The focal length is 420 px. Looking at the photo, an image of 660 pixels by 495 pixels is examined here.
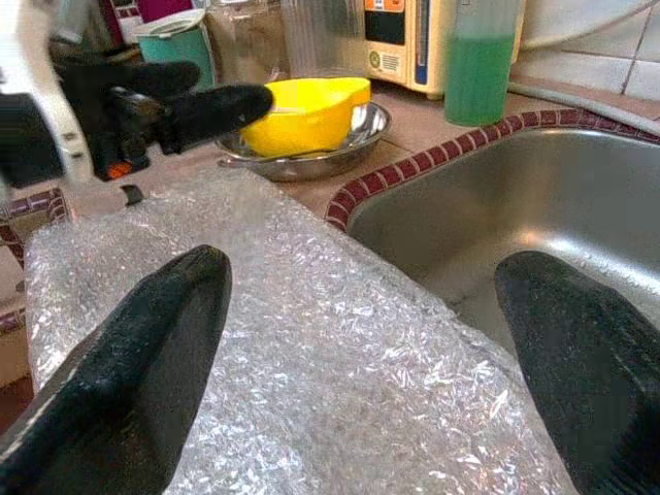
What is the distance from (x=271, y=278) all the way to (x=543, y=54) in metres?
0.467

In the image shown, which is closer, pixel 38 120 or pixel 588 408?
pixel 588 408

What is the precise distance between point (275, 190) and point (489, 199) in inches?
9.62

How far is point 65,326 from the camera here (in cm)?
21.1

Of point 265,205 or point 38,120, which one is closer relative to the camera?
point 38,120

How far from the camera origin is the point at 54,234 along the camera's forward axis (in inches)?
11.51

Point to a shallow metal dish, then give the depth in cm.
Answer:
(322,166), 33.6 cm

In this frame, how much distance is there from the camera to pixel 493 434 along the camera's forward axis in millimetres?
129

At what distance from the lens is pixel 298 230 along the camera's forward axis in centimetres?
25.6

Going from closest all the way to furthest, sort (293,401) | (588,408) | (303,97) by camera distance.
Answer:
(588,408), (293,401), (303,97)

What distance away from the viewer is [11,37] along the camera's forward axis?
0.560ft

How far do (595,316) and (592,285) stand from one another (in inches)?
0.41

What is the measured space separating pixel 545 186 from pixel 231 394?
399 millimetres

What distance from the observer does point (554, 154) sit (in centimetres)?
41.8

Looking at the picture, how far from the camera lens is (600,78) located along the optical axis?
17.94 inches

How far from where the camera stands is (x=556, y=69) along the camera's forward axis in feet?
1.603

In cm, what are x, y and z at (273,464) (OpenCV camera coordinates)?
(-1.8, 7.4, 13.5)

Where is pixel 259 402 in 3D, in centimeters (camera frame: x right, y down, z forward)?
(-2.7, 6.1, 15.7)
